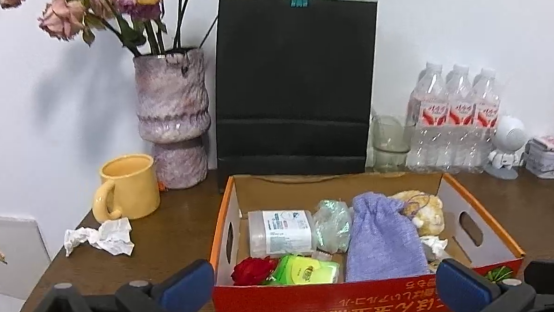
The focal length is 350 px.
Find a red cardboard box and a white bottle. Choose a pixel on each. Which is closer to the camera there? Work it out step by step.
Red cardboard box: pixel (258, 309), depth ≈ 30.3 cm
White bottle: pixel (427, 104), depth ≈ 64.6 cm
Compare the depths: 30.3 < 64.6
Closer to the camera: red cardboard box
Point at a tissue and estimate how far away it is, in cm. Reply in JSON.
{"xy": [112, 235], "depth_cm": 42.4}
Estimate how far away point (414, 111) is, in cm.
67.5
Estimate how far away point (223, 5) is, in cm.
48.1
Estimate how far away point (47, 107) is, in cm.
59.3
